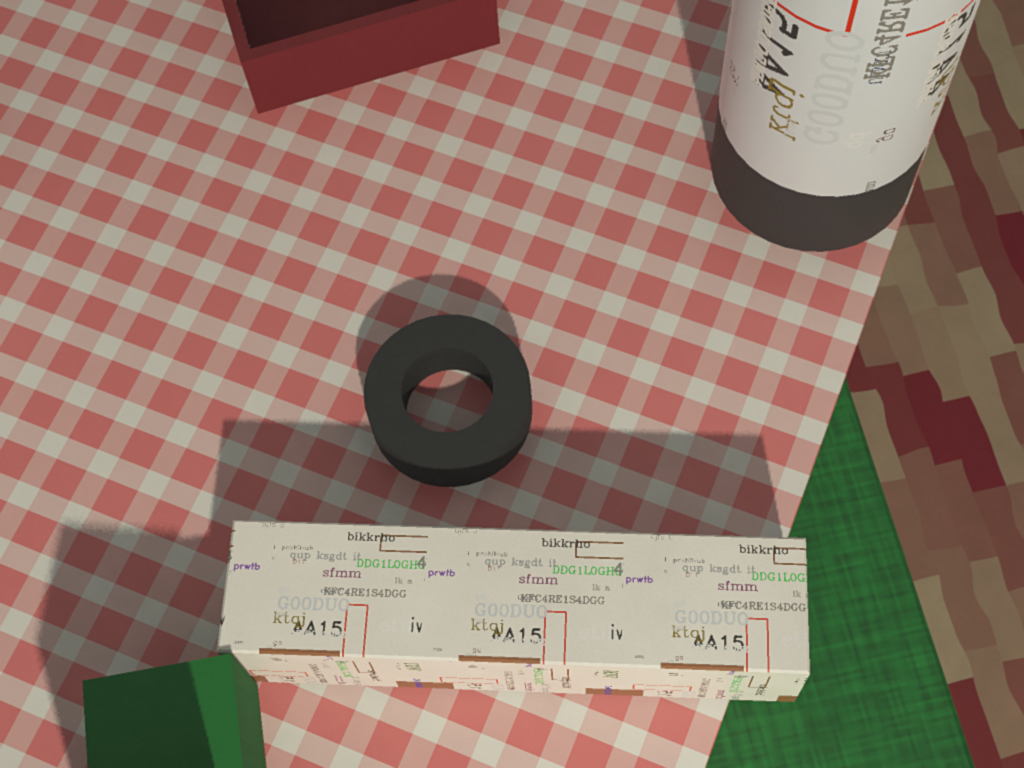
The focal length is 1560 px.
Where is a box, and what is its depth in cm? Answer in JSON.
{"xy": [518, 609], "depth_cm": 48.4}
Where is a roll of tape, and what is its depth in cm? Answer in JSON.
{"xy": [430, 357], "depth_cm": 54.9}
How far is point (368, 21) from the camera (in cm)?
58.5
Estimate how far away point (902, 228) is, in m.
1.561
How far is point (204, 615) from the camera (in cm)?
52.9
